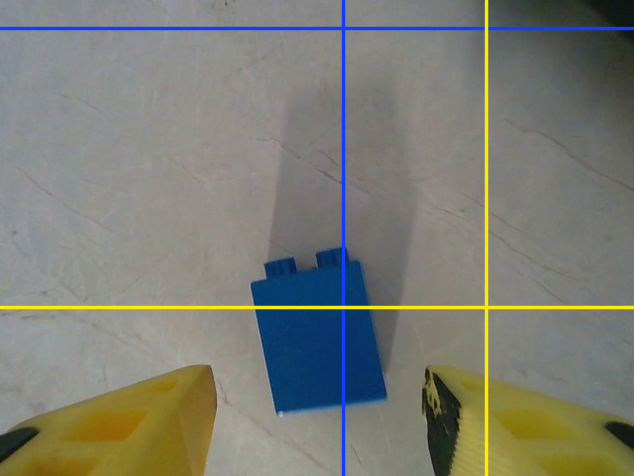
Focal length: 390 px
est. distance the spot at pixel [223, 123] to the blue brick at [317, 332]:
0.074 m
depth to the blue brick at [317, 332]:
0.107 m
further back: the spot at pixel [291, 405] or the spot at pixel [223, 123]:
The spot at pixel [223, 123]
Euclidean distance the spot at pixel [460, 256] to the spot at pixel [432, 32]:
0.069 m
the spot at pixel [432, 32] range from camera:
0.118 m
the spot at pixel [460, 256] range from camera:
0.116 m
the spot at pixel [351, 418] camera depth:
0.120 m
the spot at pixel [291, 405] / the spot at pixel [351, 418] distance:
0.024 m
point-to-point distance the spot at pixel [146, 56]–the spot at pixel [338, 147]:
0.075 m
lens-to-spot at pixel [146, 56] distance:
0.133 m
